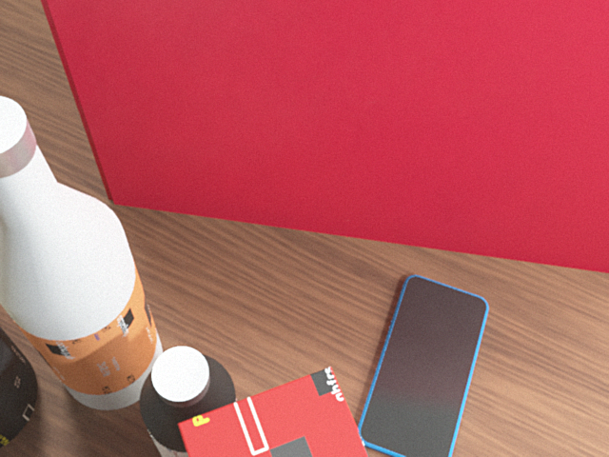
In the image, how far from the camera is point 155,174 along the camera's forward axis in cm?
58.4

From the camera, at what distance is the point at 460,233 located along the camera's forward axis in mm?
604

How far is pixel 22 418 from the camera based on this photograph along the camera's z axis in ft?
1.737

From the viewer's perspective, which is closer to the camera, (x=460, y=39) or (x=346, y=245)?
(x=460, y=39)

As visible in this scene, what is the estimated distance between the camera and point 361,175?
0.548m

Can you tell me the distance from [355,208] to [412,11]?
0.213 m

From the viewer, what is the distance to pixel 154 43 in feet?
1.479

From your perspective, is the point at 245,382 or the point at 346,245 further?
the point at 346,245

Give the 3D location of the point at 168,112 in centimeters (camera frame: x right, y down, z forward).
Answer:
(-9.2, -7.8, 51.1)

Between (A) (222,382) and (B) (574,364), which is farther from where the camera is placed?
(B) (574,364)

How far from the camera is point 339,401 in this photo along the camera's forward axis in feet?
1.193

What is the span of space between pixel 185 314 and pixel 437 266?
21.0 centimetres

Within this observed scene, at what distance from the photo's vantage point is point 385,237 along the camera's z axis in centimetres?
62.6

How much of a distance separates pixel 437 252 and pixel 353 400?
0.147m

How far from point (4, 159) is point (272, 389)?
16.1 centimetres

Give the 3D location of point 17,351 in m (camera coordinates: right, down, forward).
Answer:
(-0.197, 0.085, 0.517)

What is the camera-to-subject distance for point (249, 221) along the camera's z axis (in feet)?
2.071
